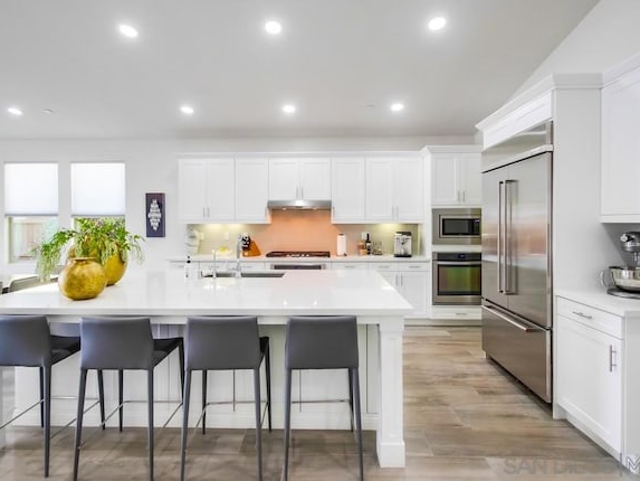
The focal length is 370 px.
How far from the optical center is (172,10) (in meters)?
3.50

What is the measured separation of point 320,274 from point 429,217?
2.36 meters

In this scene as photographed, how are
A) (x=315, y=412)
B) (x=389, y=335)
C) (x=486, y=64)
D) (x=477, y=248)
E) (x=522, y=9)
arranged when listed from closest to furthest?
(x=389, y=335)
(x=315, y=412)
(x=522, y=9)
(x=486, y=64)
(x=477, y=248)

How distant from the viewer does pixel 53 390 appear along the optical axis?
2.52 metres

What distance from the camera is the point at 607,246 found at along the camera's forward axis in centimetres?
268

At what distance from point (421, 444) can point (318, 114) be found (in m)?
4.18

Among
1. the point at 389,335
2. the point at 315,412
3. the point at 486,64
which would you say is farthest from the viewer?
the point at 486,64

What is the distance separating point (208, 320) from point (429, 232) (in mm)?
3849

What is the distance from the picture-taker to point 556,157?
2.67 metres

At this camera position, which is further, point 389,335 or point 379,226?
point 379,226

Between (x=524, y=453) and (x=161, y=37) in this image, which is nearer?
(x=524, y=453)

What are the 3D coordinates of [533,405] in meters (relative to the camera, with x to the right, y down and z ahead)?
(1.64, 1.27, 2.87)

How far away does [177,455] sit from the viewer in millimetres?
2222

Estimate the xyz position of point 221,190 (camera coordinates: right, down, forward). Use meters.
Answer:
(-1.43, -0.72, 5.40)

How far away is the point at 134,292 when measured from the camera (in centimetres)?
253

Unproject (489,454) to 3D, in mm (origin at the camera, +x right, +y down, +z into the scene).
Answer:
(1020, 1286, 2235)

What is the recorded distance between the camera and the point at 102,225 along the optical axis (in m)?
2.59

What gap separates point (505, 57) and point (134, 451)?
4985 millimetres

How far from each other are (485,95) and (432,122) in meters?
0.77

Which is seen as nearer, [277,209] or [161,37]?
[161,37]

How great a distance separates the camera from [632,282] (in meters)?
2.33

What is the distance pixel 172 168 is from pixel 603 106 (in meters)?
5.40

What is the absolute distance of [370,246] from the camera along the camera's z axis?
561 cm
